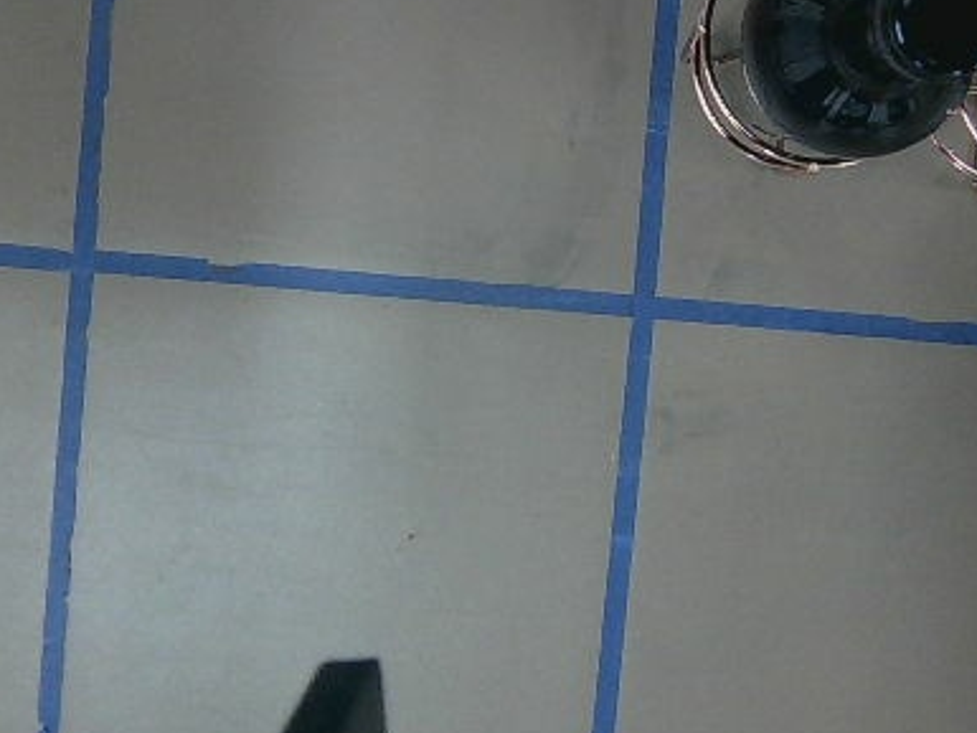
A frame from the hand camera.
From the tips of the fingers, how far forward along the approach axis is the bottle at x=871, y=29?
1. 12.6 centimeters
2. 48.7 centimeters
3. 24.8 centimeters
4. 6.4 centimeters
1.
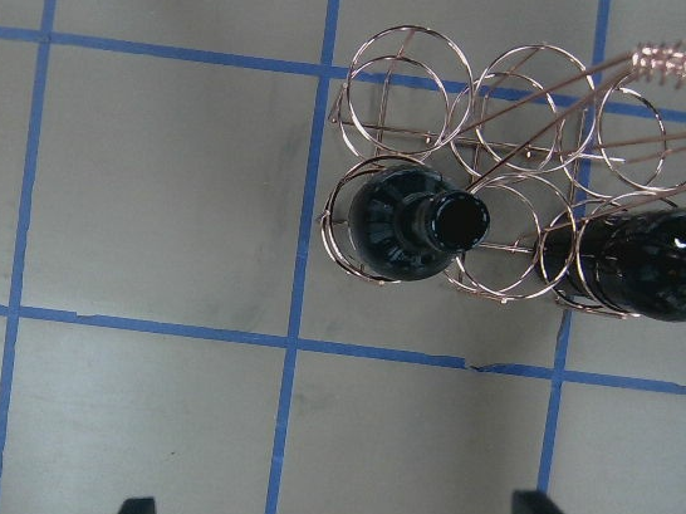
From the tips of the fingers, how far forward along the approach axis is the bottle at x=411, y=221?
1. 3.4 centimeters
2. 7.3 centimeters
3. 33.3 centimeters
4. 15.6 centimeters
4.
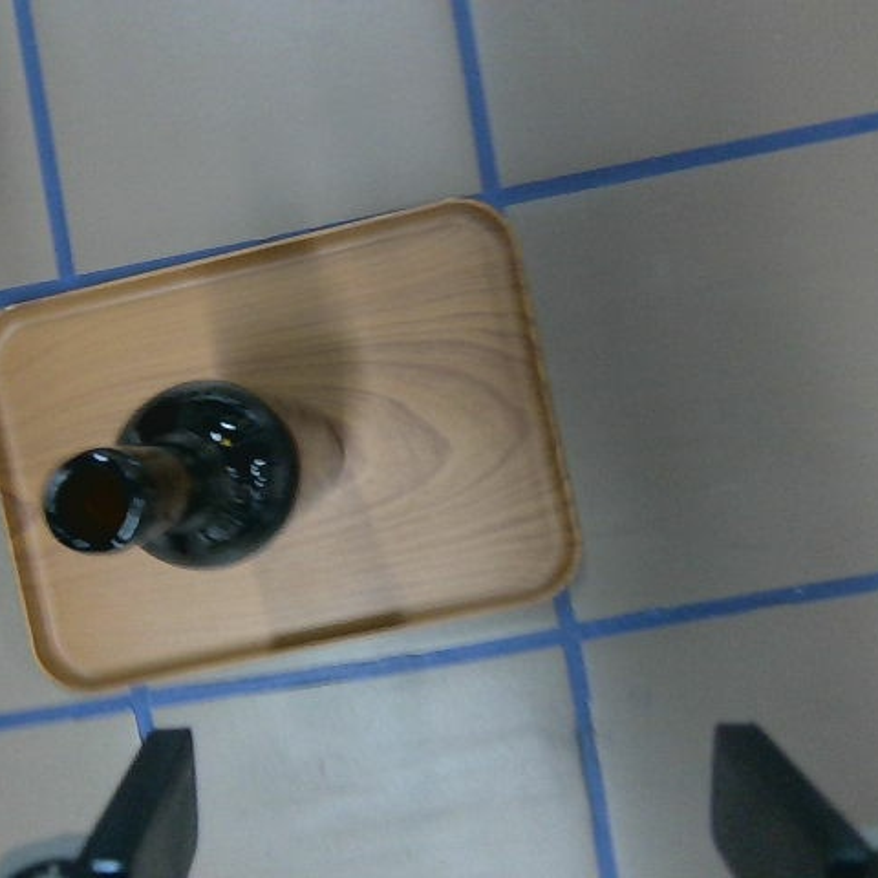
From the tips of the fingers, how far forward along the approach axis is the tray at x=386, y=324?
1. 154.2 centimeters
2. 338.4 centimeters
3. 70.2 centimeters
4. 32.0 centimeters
4.
